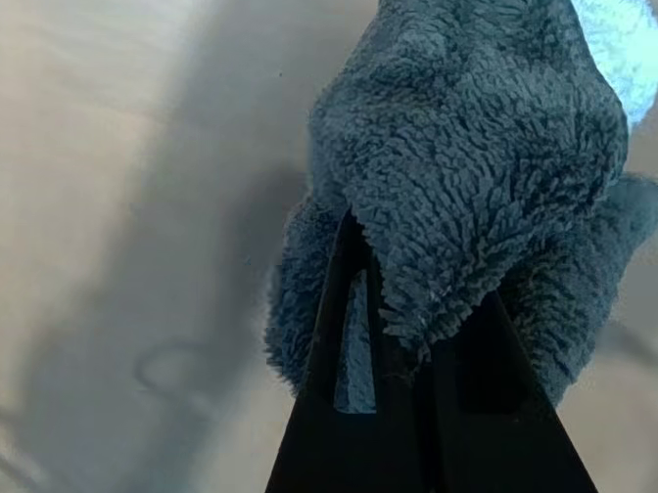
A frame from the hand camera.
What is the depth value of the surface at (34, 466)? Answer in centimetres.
40.7 centimetres.
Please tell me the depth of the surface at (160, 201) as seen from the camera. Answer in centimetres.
32.5 centimetres.
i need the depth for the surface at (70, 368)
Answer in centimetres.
37.4 centimetres.
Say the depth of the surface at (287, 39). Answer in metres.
0.283 metres.
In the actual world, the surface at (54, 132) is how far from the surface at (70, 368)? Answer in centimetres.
13.9 centimetres.
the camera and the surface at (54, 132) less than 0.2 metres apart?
Nope.
